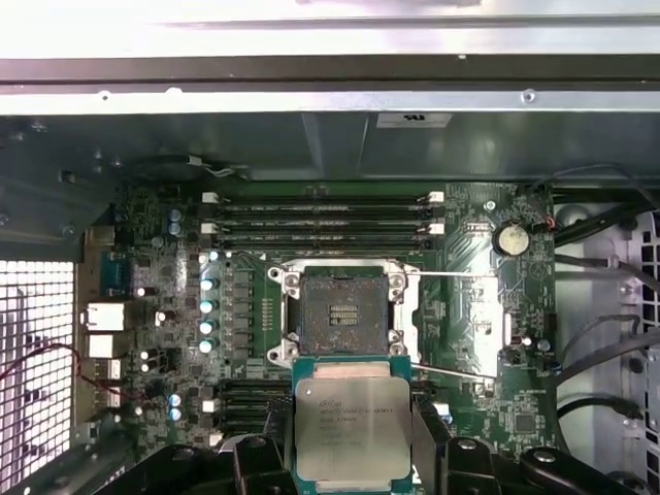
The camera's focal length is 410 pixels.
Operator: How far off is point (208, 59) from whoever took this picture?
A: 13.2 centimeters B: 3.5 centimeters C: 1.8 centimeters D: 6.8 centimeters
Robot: A
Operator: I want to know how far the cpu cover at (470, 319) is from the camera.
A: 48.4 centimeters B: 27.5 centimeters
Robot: B
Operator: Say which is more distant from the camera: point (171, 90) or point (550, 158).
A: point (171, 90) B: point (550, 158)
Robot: B
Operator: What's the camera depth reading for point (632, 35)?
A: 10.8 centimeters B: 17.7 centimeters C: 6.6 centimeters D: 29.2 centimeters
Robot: D
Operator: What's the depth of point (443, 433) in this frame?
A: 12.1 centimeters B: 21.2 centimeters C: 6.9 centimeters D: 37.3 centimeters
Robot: A
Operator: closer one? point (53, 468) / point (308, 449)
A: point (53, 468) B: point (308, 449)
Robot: B
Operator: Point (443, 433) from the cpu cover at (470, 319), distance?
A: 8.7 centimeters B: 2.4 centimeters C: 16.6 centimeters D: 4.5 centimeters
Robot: C
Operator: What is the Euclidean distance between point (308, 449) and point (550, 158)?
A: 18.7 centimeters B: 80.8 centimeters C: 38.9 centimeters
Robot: A
